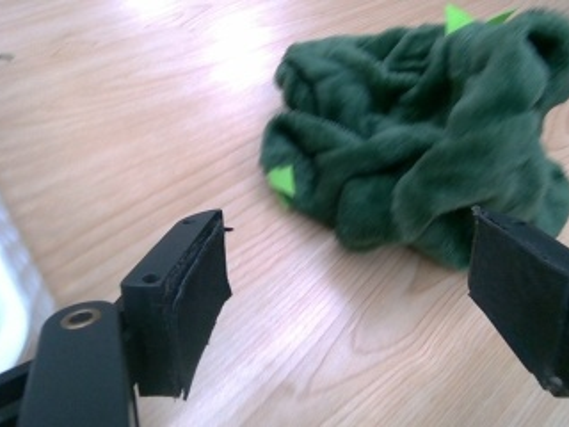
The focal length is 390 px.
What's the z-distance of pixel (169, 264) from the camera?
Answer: 7.5 centimetres
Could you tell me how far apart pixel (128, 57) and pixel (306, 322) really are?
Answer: 22.9 centimetres
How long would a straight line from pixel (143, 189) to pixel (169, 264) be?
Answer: 15.8 centimetres
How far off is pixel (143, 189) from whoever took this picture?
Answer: 22.0 centimetres
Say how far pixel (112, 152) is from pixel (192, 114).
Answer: 5.4 centimetres
